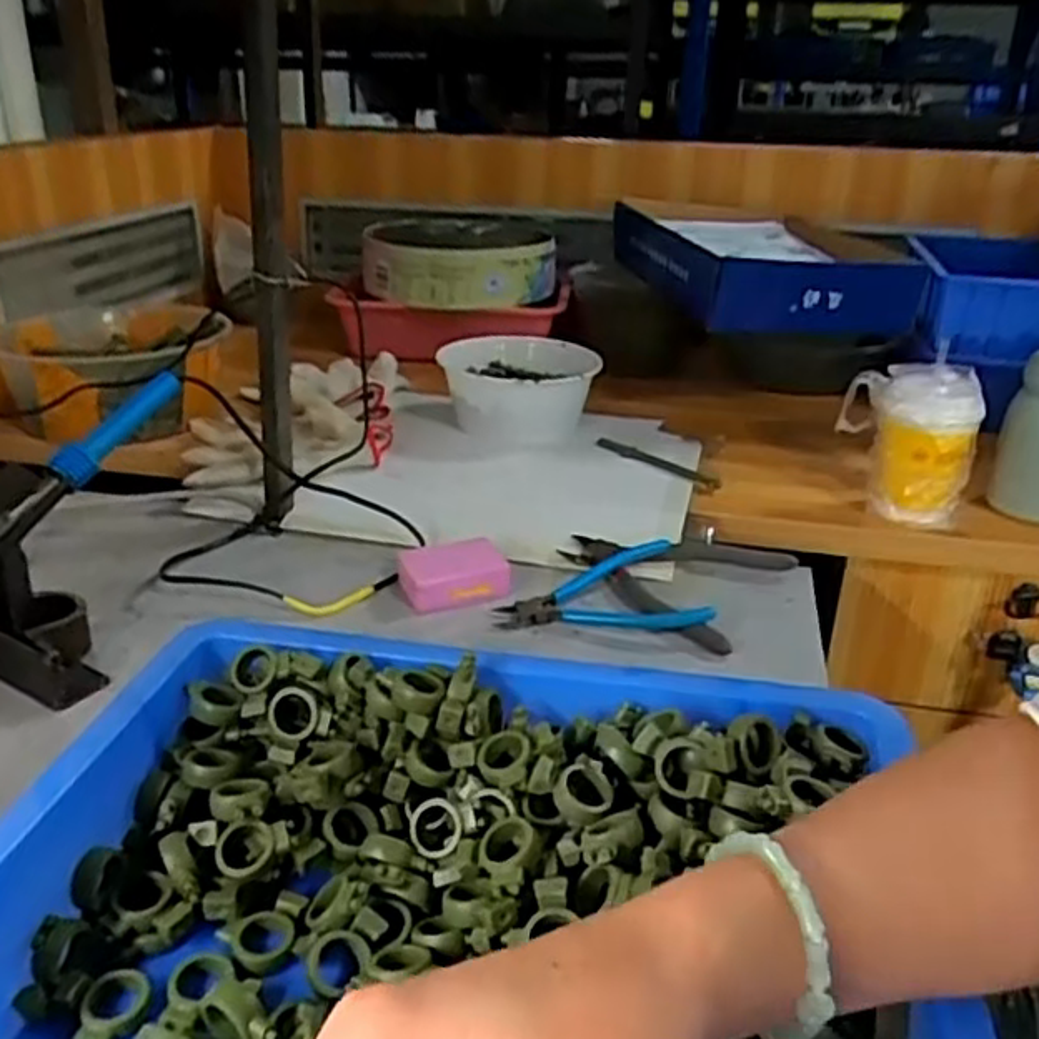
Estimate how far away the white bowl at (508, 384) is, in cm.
99.1
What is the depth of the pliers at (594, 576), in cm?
69.3
